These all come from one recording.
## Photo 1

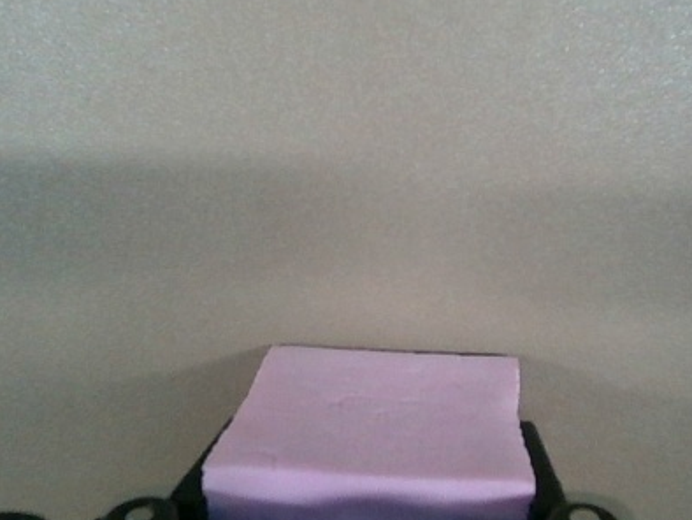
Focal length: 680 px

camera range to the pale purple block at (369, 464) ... 12.7 cm.
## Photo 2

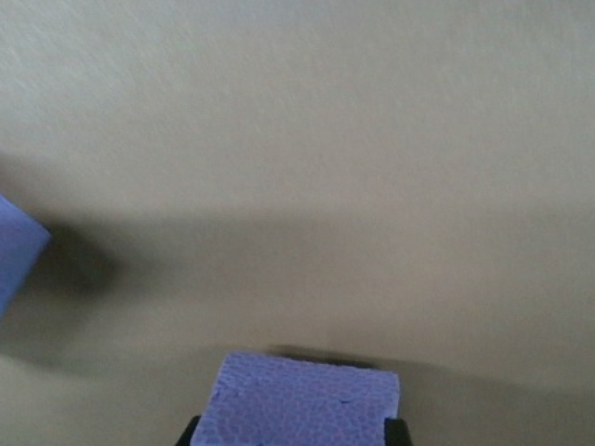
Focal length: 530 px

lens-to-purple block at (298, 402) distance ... 15.4 cm.
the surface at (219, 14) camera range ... 17.6 cm.
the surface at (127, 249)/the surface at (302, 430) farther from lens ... The surface at (127, 249).
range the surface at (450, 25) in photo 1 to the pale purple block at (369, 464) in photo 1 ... 10.2 cm.
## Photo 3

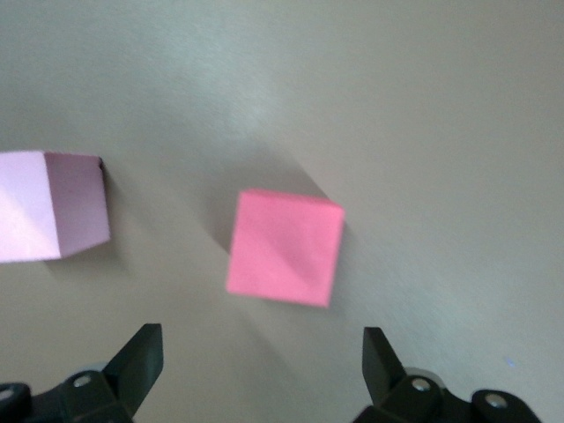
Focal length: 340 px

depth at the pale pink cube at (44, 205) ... 19.7 cm.
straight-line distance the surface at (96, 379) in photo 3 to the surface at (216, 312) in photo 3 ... 16.1 cm.
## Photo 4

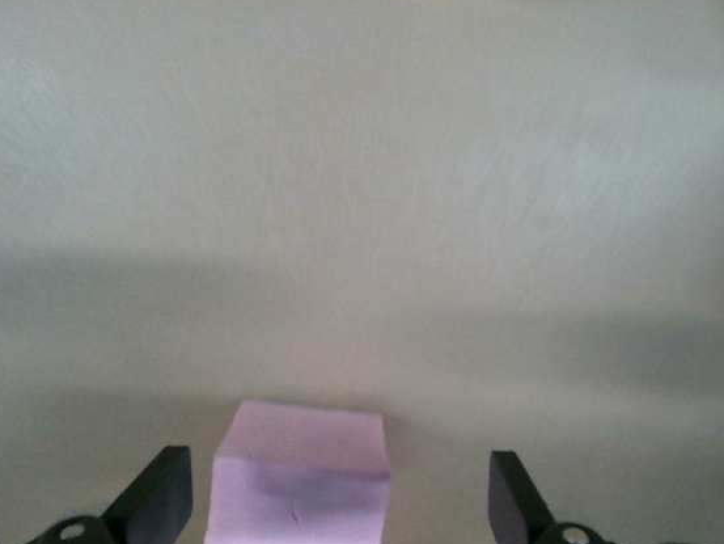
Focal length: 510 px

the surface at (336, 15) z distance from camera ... 21.9 cm.
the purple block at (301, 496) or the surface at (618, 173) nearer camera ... The purple block at (301, 496).
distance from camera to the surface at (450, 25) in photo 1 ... 16.0 cm.
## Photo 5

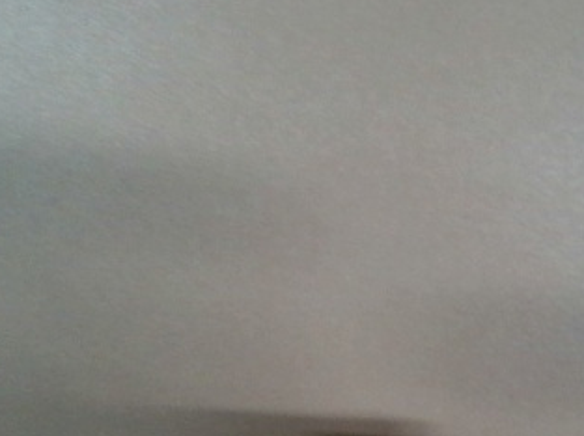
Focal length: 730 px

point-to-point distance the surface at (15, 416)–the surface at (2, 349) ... 1.9 cm.
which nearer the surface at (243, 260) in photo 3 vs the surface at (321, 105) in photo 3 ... The surface at (243, 260) in photo 3.
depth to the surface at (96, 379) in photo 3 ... 10.5 cm.
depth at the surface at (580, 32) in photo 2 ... 16.4 cm.
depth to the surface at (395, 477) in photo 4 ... 23.8 cm.
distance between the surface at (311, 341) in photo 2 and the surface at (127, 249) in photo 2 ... 7.5 cm.
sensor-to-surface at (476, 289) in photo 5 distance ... 19.4 cm.
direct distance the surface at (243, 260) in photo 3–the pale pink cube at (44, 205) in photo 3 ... 12.0 cm.
